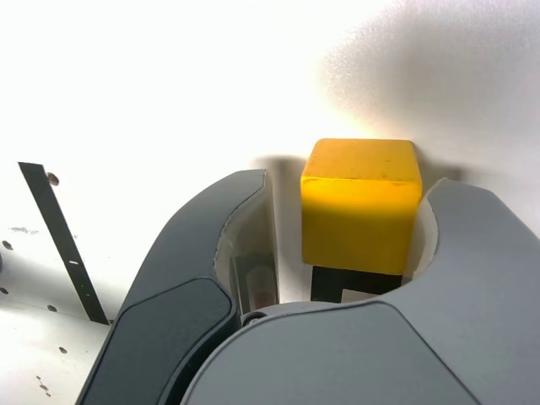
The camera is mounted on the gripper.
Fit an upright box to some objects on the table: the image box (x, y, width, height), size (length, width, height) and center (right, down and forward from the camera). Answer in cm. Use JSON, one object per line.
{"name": "yellow cube", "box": [300, 138, 122, 137], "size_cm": [3.8, 3.7, 4.5], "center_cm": [3.6, -0.3, 13.3]}

